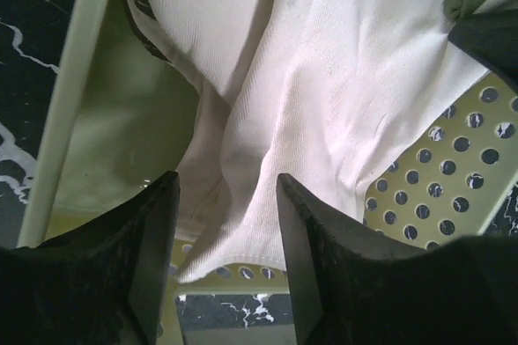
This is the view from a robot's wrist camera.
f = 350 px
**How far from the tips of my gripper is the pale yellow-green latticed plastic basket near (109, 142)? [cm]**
about 6.4 cm

